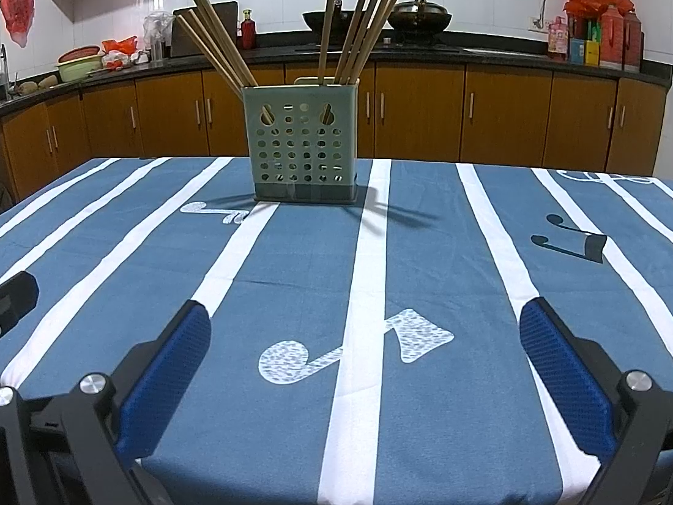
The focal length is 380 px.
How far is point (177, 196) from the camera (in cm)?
46.4
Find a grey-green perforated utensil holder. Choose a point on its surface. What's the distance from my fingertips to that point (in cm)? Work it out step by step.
Where the fingertips would meet: pixel (369, 303), depth: about 12.9 cm
Grey-green perforated utensil holder: pixel (301, 127), depth: about 41.6 cm
Ahead = object depth - fingertip depth = 41.6 - 12.9 = 28.7 cm
Right of the fingertips: about -7.4 cm
Down from the fingertips: about -11.8 cm
Distance = sqrt(ahead^2 + right^2 + down^2) = sqrt(28.7^2 + (-7.4)^2 + (-11.8)^2) = 31.9 cm
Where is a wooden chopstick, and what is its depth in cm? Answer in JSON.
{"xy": [345, 56], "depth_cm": 37.2}
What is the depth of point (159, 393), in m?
0.072
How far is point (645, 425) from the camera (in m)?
0.048
